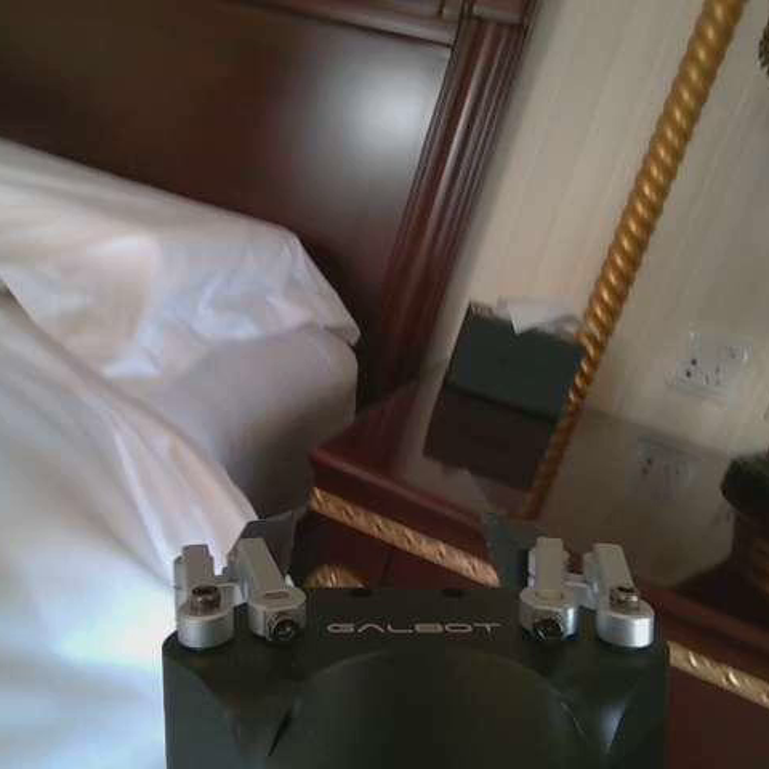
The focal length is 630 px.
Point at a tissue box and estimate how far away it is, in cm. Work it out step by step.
Position in the image: (526, 369)
Edges: (498, 403), (525, 331)
Apparent size = sqrt((525 - 498)^2 + (403 - 331)^2) = 77 px
Real size: about 9.6 cm
Depth = focal length * real size / apparent size = 630 * 9.6 / 77 = 78.5 cm
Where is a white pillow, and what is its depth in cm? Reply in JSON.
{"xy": [141, 276], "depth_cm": 61.2}
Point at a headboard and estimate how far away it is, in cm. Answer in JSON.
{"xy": [327, 119], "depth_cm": 91.5}
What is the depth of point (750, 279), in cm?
86.0
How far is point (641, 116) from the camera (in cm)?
87.1
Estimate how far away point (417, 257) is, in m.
0.929
